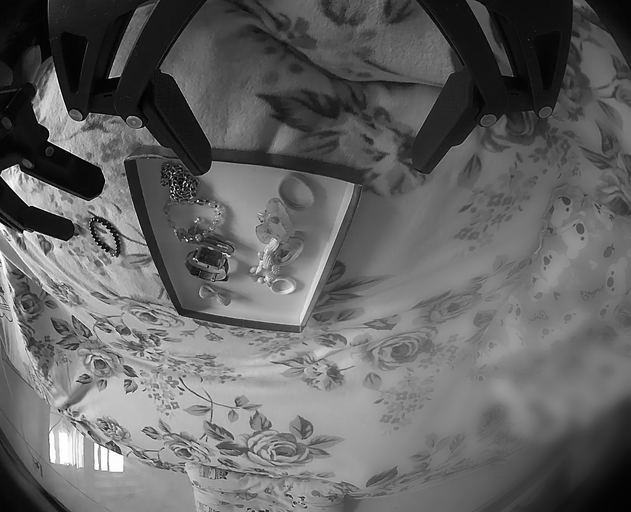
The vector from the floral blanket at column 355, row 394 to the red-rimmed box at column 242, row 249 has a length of 0.44 m.
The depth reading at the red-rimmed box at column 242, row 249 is 0.29 m.
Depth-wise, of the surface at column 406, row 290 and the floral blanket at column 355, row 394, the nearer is the surface at column 406, row 290.
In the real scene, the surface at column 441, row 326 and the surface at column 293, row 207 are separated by 0.47 m, point to point.
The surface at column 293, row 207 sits 0.24 m from the camera.
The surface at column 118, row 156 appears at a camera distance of 0.18 m.
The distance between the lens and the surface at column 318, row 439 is 0.44 m.
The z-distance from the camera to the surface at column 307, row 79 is 0.17 m.
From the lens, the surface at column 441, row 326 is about 0.49 m away.
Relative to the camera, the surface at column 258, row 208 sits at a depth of 0.24 m.
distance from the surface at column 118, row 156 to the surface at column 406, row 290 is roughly 0.43 m
